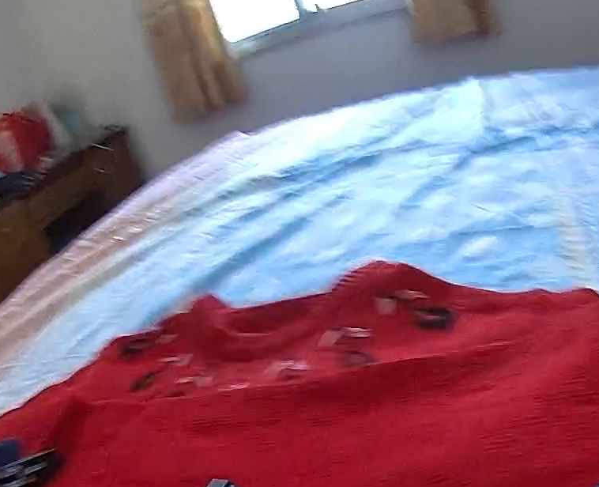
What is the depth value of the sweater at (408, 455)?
Roughly 6.2 inches
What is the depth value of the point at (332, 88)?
Roughly 82.2 inches
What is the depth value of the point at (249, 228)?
Roughly 21.2 inches
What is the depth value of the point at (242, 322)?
Roughly 12.8 inches
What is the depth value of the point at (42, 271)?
Roughly 32.4 inches
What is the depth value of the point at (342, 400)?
Roughly 8.2 inches
